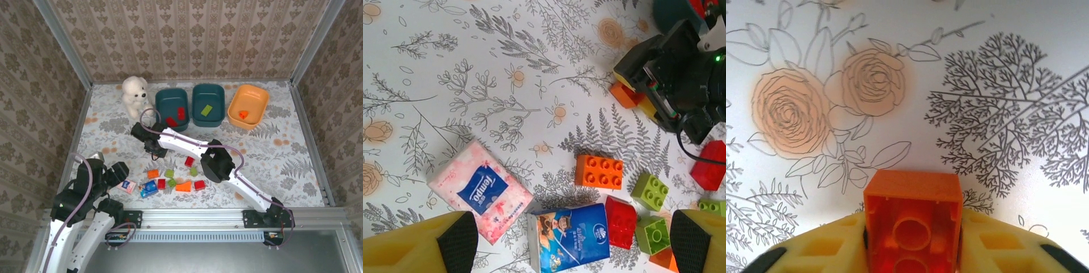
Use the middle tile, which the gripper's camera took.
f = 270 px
(1) right shift needed to reach the pink tissue packet at pixel (479,189)? Answer yes or no.
Solution: No
(2) Is the separation between the blue printed packet at pixel (567,235) and the tool tip below 40 cm? Answer yes or no.
Solution: Yes
(3) What is the remaining forward travel for the fingers to reach the pink tissue packet at pixel (479,189)?
Solution: 10.8 cm
